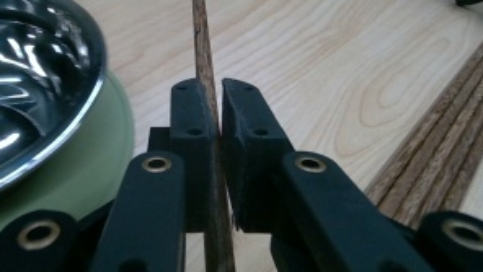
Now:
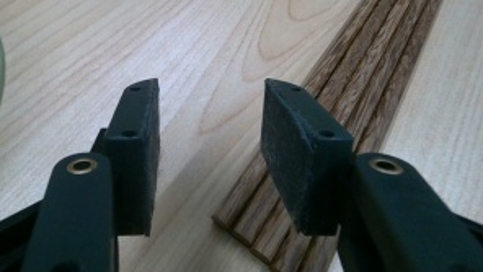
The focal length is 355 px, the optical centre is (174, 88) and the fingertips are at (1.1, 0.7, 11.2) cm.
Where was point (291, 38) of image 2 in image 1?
[361, 141]
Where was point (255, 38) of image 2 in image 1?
[331, 136]
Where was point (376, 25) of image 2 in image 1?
[436, 140]
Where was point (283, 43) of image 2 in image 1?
[355, 144]
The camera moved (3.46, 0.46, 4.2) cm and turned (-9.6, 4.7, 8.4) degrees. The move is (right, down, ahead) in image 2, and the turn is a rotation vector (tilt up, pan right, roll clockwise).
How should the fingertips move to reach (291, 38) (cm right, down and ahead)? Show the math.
In image 1: (361, 141)
Lens distortion: small
Without the rotation = (361, 141) rotated by (9.6, -4.7, -8.4) degrees = (326, 56)
Parallax in x = 326 - 291 = 35 px
Pixels from centre = 326 - 174 = 152 px
Depth = (focal length × move right - pixels from centre × move ahead) / parallax = (355 × 3.46 - 152 × 4.2) / 35 = (1228.3 - 638.4) / 35 = 589.9 / 35 = 16.9 cm
Right of the camera = (x - centre x) × depth / focal length = (291 - 174) × 16.9 / 355 = 5.6 cm
Down from the camera = (y - centre y) × depth / focal length = (38 - 88) × 16.9 / 355 = -2.4 cm
Offset = (right, down, depth) - fingertips = (5.6, -2.4, 16.9) - (1.1, 0.7, 11.2) = (4.5, -3.1, 5.7) cm
Between the fingers? no
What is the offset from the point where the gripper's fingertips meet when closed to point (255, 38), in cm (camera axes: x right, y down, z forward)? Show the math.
In image 1: (331, 136)
Lens distortion: small
Without the rotation = (331, 136) rotated by (9.6, -4.7, -8.4) degrees = (298, 55)
Parallax in x = 298 - 255 = 43 px
Pixels from centre = 298 - 174 = 124 px
Depth = (focal length × move right - pixels from centre × move ahead) / parallax = (355 × 3.46 - 124 × 4.2) / 43 = (1228.3 - 520.8) / 43 = 707.5 / 43 = 16.5 cm
Right of the camera = (x - centre x) × depth / focal length = (255 - 174) × 16.5 / 355 = 3.8 cm
Down from the camera = (y - centre y) × depth / focal length = (38 - 88) × 16.5 / 355 = -2.3 cm
Offset = (right, down, depth) - fingertips = (3.8, -2.3, 16.5) - (1.1, 0.7, 11.2) = (2.7, -3.0, 5.3) cm
Between the fingers? no
